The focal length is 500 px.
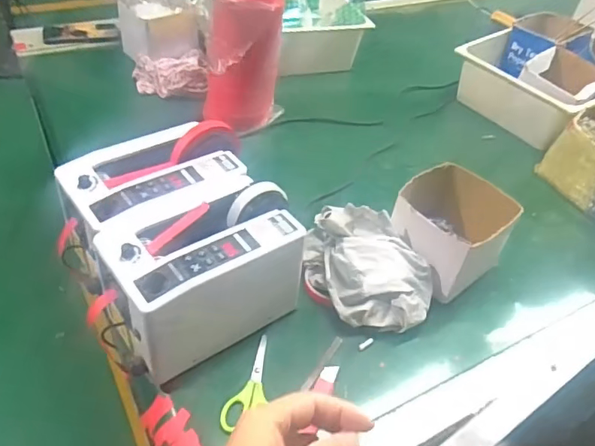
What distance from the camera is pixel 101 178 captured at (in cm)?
63.4

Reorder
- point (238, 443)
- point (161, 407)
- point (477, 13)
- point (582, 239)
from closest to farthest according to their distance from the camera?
point (238, 443), point (161, 407), point (582, 239), point (477, 13)

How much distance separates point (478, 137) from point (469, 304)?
414 millimetres

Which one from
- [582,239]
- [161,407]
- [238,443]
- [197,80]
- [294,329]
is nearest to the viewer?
[238,443]

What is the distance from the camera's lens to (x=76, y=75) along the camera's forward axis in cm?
106.4

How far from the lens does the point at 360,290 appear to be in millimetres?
651

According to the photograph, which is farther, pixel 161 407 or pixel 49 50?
pixel 49 50

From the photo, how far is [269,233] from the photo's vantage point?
1.905 feet

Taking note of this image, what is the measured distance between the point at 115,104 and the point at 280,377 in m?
0.684

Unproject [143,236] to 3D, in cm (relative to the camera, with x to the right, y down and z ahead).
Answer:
(-17.5, 1.5, 57.1)

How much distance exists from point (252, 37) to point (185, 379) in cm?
56.6

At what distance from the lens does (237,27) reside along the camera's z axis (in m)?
0.833

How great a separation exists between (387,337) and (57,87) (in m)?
0.833

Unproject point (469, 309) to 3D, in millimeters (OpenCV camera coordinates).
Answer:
(251, 126, 731)

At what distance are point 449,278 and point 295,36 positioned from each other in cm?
66.7

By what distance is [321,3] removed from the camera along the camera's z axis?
4.240ft

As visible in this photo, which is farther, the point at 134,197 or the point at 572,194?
the point at 572,194

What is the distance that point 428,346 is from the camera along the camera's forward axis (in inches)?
26.18

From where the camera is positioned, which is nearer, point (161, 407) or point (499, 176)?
point (161, 407)

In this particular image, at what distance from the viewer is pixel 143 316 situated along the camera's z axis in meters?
0.503

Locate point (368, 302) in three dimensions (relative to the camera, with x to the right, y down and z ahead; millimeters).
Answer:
(91, 103, 646)

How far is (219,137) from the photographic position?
70.6cm

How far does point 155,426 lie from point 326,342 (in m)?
0.230
